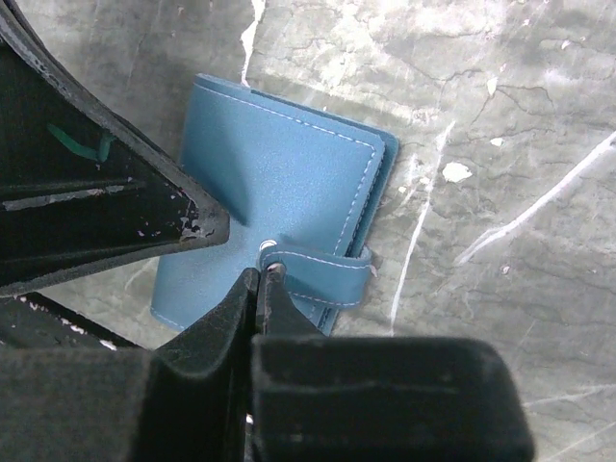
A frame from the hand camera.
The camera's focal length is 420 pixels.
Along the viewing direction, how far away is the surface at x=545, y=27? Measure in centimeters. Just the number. 12.7
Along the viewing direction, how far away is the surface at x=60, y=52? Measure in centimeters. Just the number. 17.7
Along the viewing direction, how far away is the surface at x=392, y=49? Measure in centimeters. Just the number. 14.0
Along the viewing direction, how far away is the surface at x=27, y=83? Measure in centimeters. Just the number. 9.7
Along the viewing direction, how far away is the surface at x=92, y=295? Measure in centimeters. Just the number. 21.3
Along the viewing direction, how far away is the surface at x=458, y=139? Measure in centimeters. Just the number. 14.2
